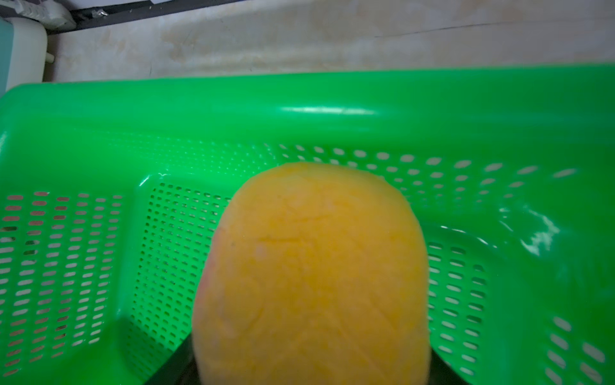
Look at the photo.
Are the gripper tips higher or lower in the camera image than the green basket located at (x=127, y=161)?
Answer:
lower
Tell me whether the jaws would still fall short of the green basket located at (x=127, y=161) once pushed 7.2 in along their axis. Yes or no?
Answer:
no
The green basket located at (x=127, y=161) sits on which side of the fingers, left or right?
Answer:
left
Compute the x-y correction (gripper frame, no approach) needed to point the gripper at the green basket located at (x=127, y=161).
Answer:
5.9 in to the left; 0.9 in up
